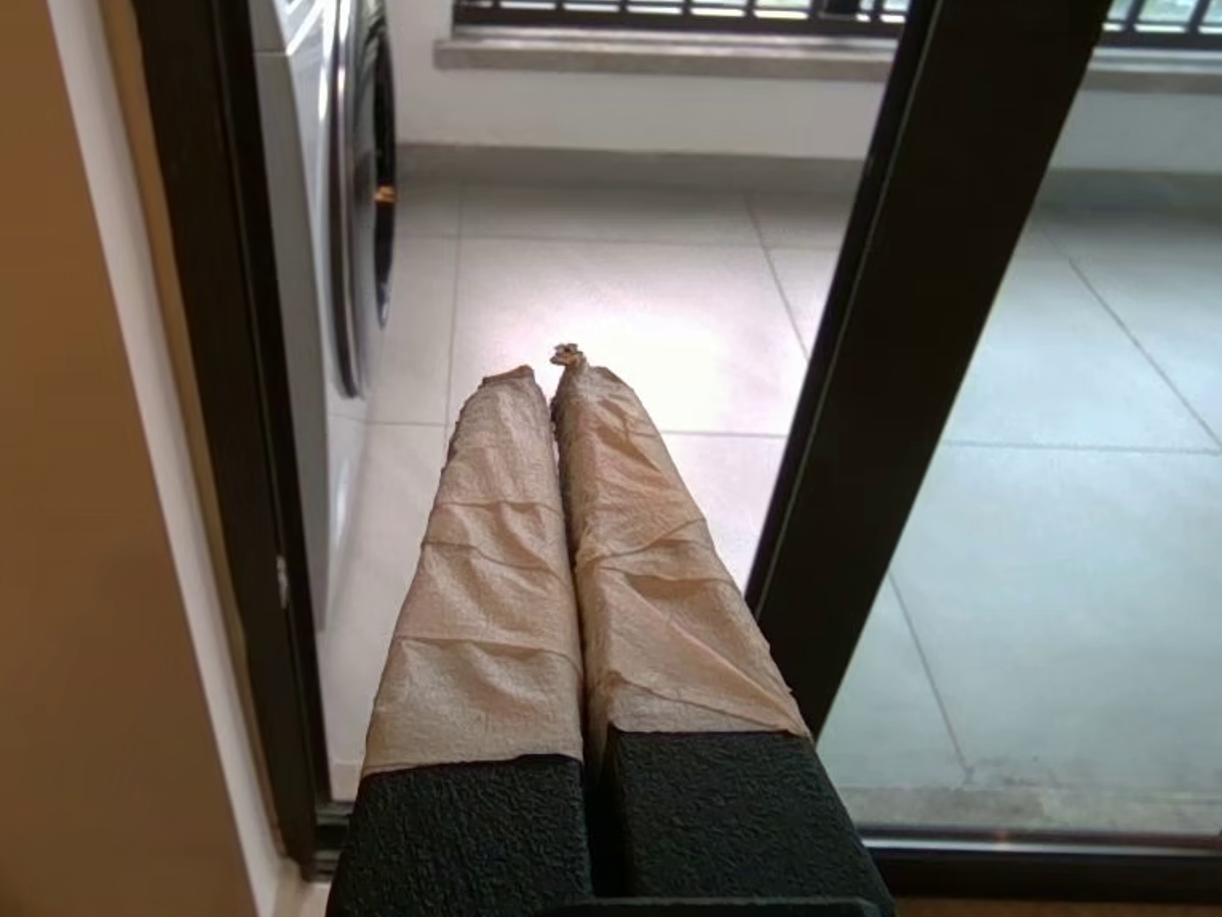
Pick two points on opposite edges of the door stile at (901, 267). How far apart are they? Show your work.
Physical span ≈ 8.7 cm
Endpoints: (842, 244), (992, 303)
Apparent span = √((992 - 842)² + (303 - 244)²) = 161 px
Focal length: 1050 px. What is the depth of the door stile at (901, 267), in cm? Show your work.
Depth = focal length × physical span / apparent span = 1050 × 8.7 / 161 = 56.7 cm
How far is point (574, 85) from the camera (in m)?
2.19
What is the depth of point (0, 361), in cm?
55.3
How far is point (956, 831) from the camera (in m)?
1.05
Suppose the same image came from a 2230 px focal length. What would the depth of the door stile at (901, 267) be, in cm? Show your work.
Depth = focal length × physical span / apparent span = 2230 × 8.7 / 161 = 120.5 cm
